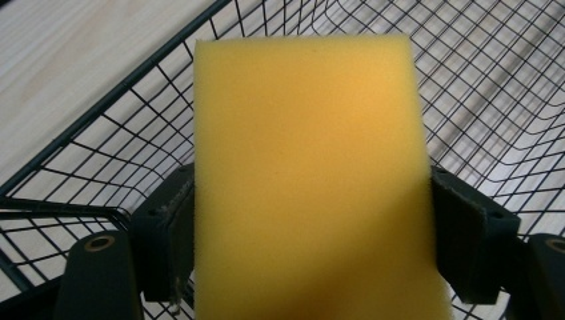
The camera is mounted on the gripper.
distance from camera to the surface at [61, 100]? Roughly is fine. -> 175 mm.
Who's farther from the camera here, the surface at [161, 16] or the yellow sponge at [307, 175]? -> The surface at [161, 16].
Is the surface at [423, 79] nearer to the point the photo was taken from than the surface at [480, 224]? -> No.
What distance is the surface at [300, 83] from the camera at? Roughly is fine. -> 83 mm.
How much distance separates the camera from the surface at [36, 28]? Roughly is fine. -> 183 mm.
does the surface at [323, 118] exceed 50 mm in distance from the camera -> Yes.
